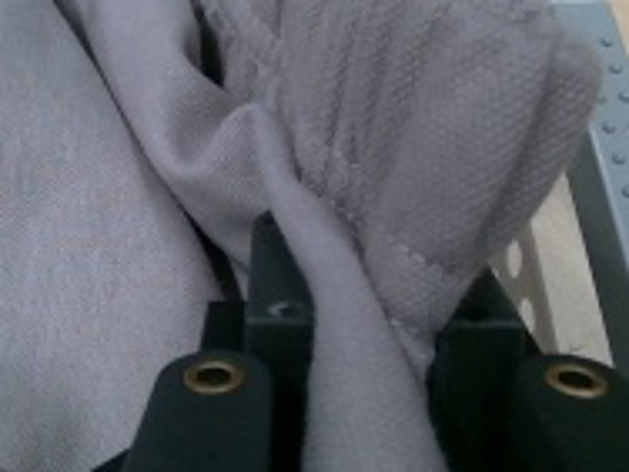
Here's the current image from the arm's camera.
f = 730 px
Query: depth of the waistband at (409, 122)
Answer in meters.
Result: 0.083 meters
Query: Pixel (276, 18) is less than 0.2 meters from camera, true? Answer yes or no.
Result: Yes
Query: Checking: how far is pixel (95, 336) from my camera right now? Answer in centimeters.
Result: 11.7 centimeters
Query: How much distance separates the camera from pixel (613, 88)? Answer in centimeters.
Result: 12.9 centimeters
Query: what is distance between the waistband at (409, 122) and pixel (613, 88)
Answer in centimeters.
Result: 6.3 centimeters
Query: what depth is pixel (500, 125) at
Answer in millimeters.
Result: 74 millimeters
